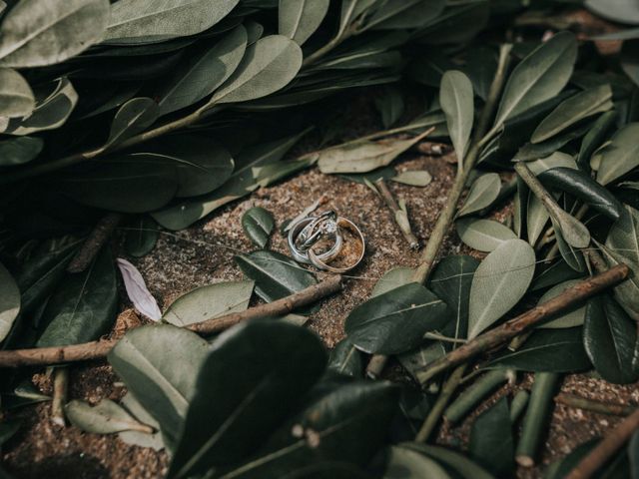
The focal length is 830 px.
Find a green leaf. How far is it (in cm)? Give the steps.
Position in the image: (233, 186)
Edge pixels: (163, 226), (305, 132)
Span in pixels = √((305 - 163)² + (226 - 132)²) = 170 px
True span ≈ 6.8 cm
Distance = focal length · true span / span in pixels = 830 · 6.8 / 170 = 33.2 cm
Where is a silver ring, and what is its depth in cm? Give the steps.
Position in the image: (322, 262)
Edge pixels: (320, 268), (358, 229)
Span in pixels = √((358 - 320)² + (268 - 229)²) = 54 px
True span ≈ 2.0 cm
Distance = focal length · true span / span in pixels = 830 · 2.0 / 54 = 30.7 cm
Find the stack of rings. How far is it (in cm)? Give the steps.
Position in the image: (319, 233)
Edge pixels: (289, 239), (364, 242)
Span in pixels = √((364 - 289)² + (242 - 239)²) = 75 px
True span ≈ 2.9 cm
Distance = focal length · true span / span in pixels = 830 · 2.9 / 75 = 32.1 cm
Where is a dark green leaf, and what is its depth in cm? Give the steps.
Position in the image: (161, 371)
Edge pixels: (149, 325), (176, 442)
Span in pixels = √((176 - 149)² + (442 - 325)²) = 120 px
True span ≈ 3.8 cm
Distance = focal length · true span / span in pixels = 830 · 3.8 / 120 = 26.3 cm
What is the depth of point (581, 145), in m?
0.321
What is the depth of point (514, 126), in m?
0.317
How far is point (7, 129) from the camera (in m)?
0.283
